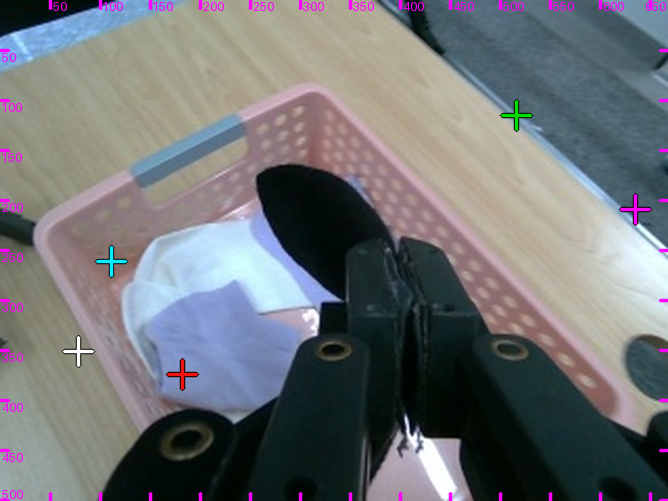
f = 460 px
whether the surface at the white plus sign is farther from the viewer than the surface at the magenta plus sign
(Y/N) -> N
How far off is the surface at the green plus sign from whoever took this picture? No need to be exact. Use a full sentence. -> The surface at the green plus sign has a depth from the camera of 1.23 metres.
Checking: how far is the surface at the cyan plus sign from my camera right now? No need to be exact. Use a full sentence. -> Relative to the camera, the surface at the cyan plus sign sits at a depth of 0.32 metres.
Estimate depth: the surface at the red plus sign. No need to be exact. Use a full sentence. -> The image puts the surface at the red plus sign at a depth of 0.28 metres.
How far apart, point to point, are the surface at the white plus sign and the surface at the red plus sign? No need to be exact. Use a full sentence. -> The distance from the surface at the white plus sign to the surface at the red plus sign is 0.09 metres.
